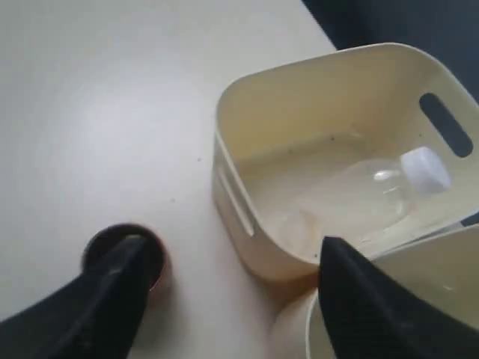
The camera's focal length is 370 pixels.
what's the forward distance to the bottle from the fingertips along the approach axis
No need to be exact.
0.30 m
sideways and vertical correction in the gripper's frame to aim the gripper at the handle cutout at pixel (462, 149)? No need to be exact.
right 0.24 m, then down 0.05 m
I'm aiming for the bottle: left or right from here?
right
